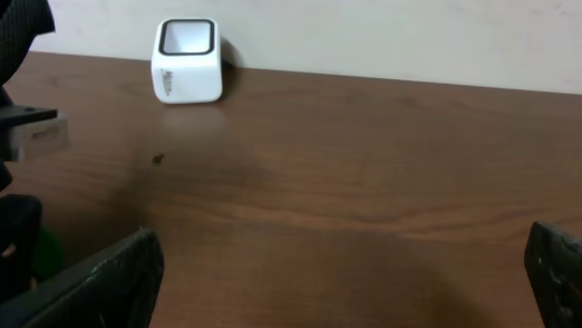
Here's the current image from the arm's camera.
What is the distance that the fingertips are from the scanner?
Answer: 43.1 cm
